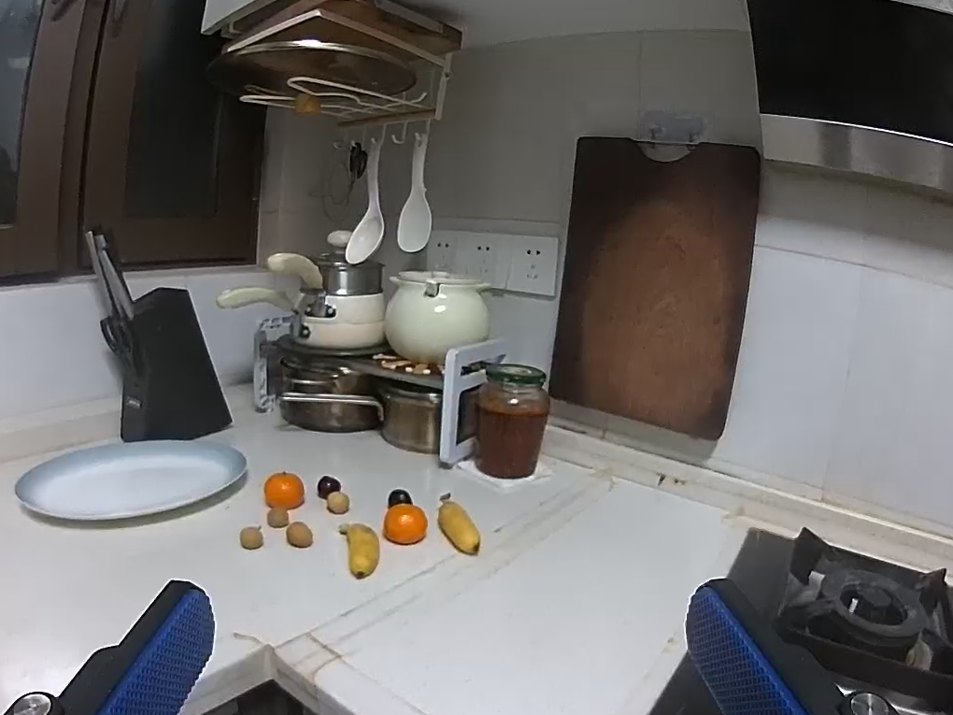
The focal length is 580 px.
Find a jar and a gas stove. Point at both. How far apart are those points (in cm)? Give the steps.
Jar: at (515, 402), depth: about 75.9 cm
Gas stove: at (915, 613), depth: about 38.0 cm
Difference across the image: about 39.9 cm
Depth difference = 75.9 - 38.0 = 37.9 cm
Total distance = sqrt(difference across the image^2 + depth difference^2) = sqrt(39.9^2 + 37.9^2) = 55.0 cm
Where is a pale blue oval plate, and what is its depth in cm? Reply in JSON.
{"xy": [105, 482], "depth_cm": 64.9}
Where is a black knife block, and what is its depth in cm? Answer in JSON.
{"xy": [172, 393], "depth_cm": 78.7}
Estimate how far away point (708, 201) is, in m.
0.658
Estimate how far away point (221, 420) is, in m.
0.882
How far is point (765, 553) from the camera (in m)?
0.598
